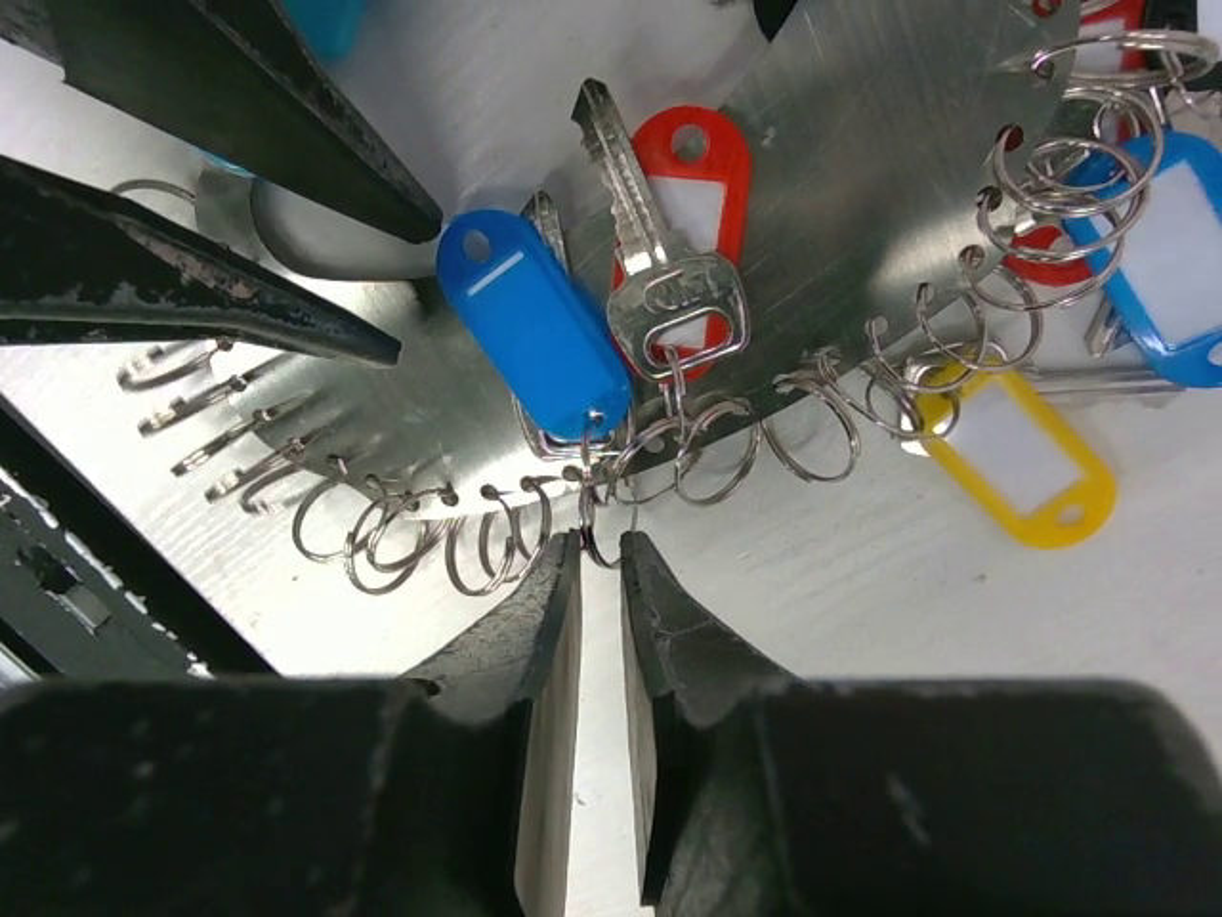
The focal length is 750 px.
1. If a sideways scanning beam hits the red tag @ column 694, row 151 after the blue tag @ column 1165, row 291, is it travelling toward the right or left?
left
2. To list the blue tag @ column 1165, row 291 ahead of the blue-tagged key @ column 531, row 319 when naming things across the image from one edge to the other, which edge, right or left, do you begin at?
right
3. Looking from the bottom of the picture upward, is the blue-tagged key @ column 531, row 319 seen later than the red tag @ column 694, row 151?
no
